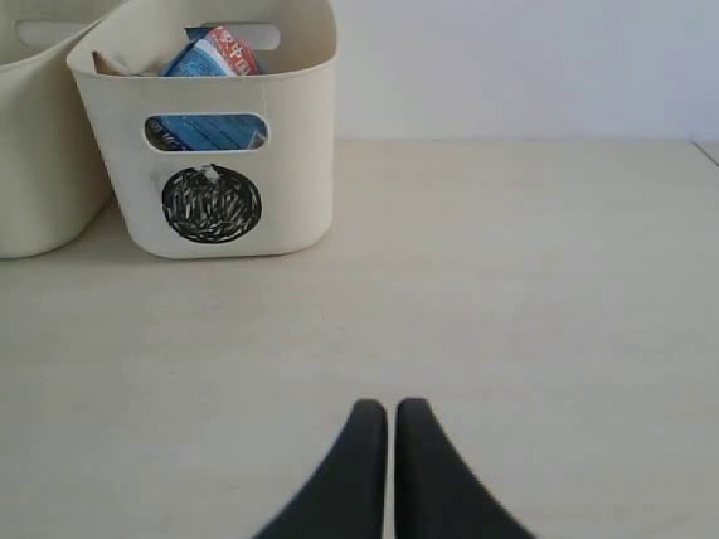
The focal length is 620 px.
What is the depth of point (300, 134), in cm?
42.0
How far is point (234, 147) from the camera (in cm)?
41.9
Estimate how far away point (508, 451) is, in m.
0.330
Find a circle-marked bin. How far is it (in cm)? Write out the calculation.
Location: (260, 202)
Endpoints: (95, 129), (333, 129)
Size in the image = 333 - 95 = 238 px
Physical size ≈ 15.6 cm
Depth = focal length · physical size / size in the image = 620 · 15.6 / 238 = 40.6 cm
